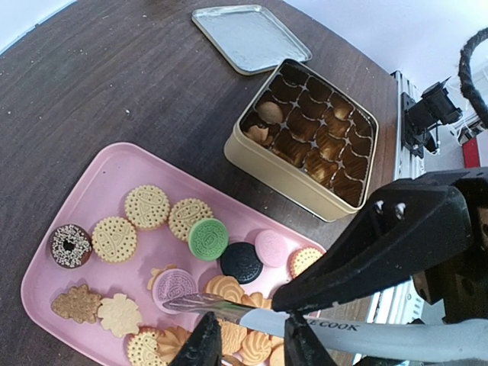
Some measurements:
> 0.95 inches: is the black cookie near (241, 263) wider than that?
Yep
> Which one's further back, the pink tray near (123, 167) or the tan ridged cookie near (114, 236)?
The pink tray is further away.
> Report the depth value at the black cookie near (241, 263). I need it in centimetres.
26 centimetres or so.
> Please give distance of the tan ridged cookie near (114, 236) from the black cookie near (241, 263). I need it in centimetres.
About 13 centimetres, straight-line.
